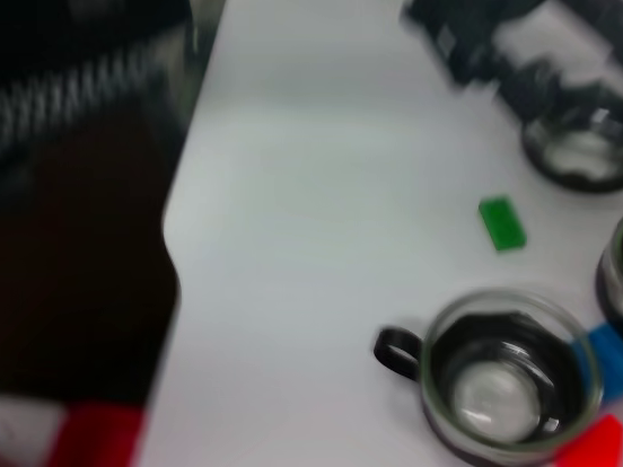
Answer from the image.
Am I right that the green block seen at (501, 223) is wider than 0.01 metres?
yes

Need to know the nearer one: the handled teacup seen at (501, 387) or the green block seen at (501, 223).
the handled teacup

